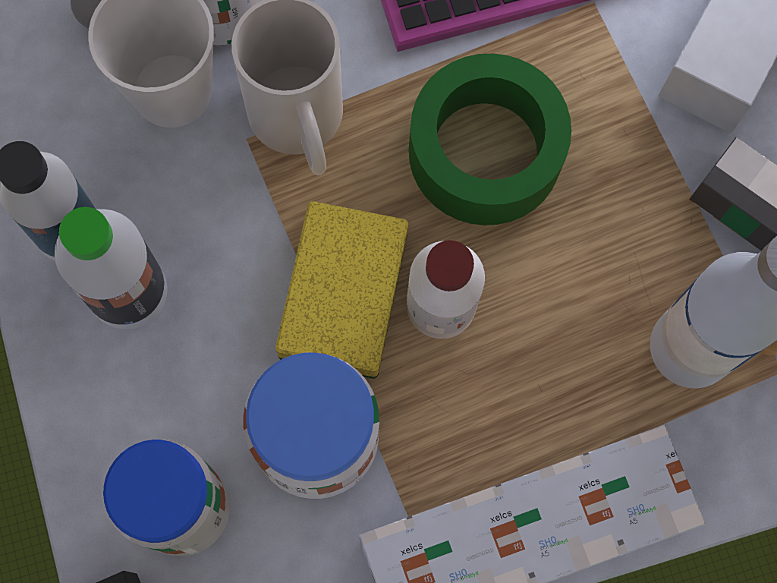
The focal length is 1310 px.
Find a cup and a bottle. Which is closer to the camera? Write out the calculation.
Cup: pixel (156, 55), depth ≈ 96.9 cm
Bottle: pixel (110, 267), depth ≈ 81.3 cm
Comparison: 81.3 < 96.9
Closer to the camera: bottle
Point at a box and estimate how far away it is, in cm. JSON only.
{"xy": [544, 520], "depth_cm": 82.9}
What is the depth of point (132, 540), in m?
0.786
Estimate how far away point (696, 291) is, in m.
0.798
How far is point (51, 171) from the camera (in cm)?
82.8
